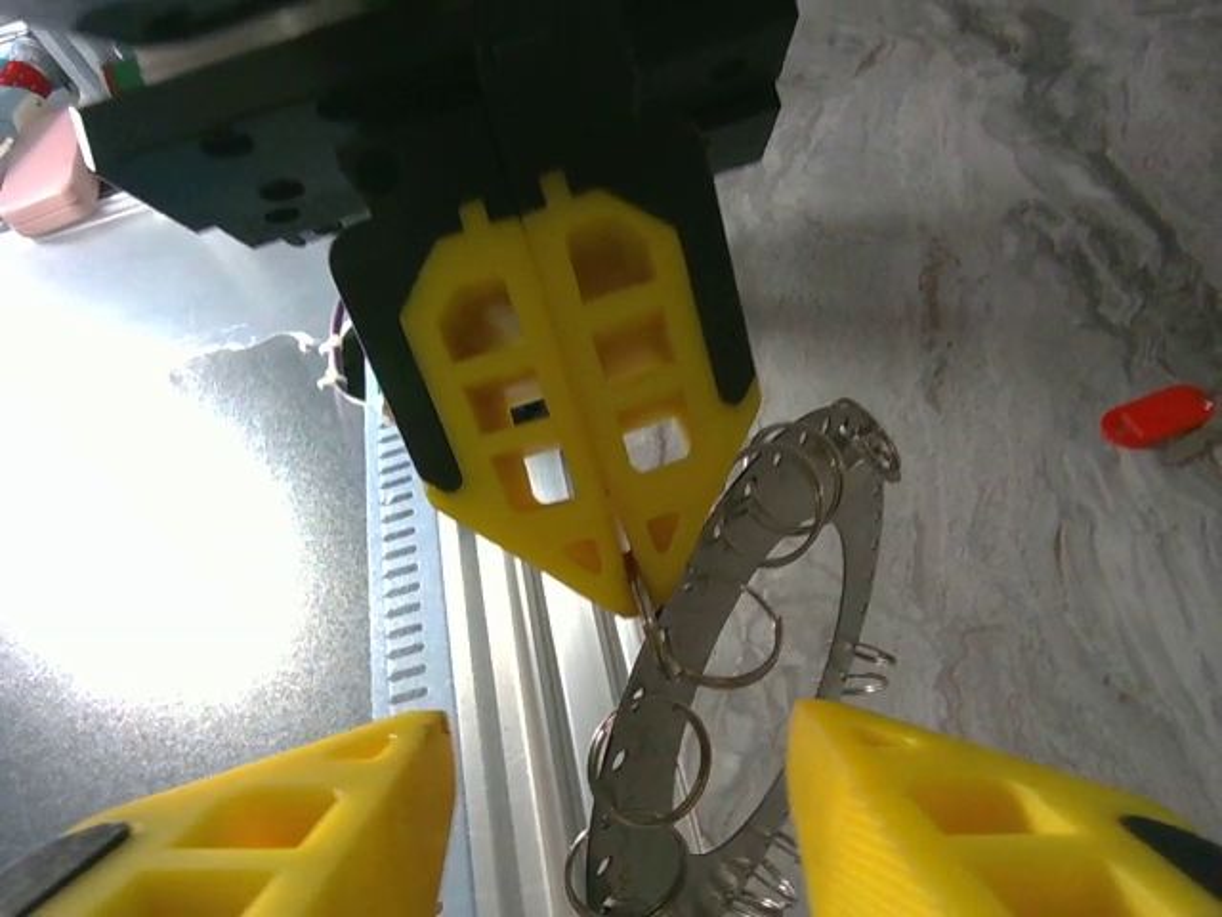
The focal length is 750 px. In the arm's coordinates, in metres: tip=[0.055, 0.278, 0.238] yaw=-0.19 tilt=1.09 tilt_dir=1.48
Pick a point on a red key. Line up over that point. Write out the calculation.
Red key: at (1173, 411)
Where the gripper would land: (737, 914)
Error right in the picture ≈ 0.216 m
Error up in the picture ≈ 0.185 m
Picture right, in the arm's axes = (cos(yaw), sin(yaw)) = (cos(-0.19), sin(-0.19)) = (0.982, -0.189)
Picture up, in the arm's axes = (-sin(yaw), cos(yaw)) = (0.189, 0.982)
Move = error right · picture right + error up · picture up = 0.216 · (0.982, -0.189) + 0.185 · (0.189, 0.982) = (0.247, 0.141) m
Goal = tip + move = (0.055, 0.278) + (0.247, 0.141) = (0.302, 0.419) m
Distance to move = √(0.247² + 0.141²) = 0.284 m
Lined up already (within 0.02 m)? 0.284 ≥ 0.02, so no
